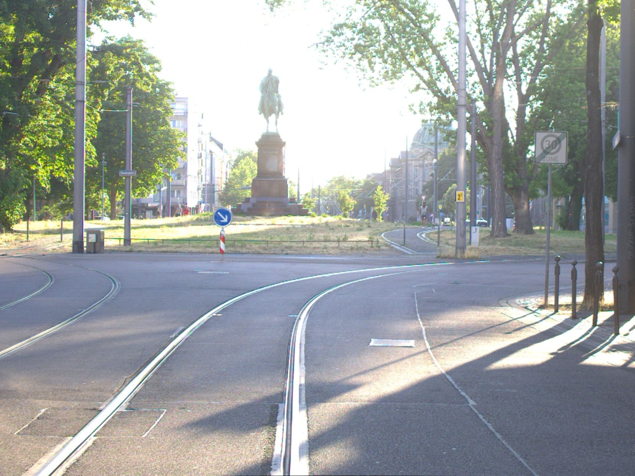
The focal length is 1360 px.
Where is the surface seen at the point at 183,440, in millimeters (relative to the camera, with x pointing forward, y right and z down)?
(9461, -927, 1397)

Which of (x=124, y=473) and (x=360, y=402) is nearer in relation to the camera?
(x=124, y=473)

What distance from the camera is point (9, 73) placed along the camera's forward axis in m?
63.4

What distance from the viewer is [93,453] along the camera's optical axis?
880cm

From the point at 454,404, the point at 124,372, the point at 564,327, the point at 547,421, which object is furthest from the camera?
the point at 564,327

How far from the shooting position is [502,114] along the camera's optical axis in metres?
64.4

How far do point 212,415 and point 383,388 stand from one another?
223cm

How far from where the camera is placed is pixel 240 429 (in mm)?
9999

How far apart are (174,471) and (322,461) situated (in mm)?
991

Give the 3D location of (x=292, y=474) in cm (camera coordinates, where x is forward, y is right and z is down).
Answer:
(845, -15, 146)

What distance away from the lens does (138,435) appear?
982 centimetres

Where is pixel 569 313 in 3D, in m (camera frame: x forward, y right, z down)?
(22.67, 4.21, 1.26)

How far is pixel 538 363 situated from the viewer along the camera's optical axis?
14.9 meters

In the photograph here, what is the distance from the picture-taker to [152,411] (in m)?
10.9

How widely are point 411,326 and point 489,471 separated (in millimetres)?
11256

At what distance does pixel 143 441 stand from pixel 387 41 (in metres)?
50.9

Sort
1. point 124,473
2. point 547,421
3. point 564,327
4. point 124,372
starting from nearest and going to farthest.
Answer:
point 124,473 < point 547,421 < point 124,372 < point 564,327

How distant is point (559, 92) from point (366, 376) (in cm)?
5695

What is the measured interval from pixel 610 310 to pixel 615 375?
648cm

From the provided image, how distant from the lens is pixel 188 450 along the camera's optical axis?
356 inches

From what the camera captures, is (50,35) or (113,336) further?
(50,35)

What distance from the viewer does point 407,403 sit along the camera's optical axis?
11.4 m

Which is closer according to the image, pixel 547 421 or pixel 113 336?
pixel 547 421
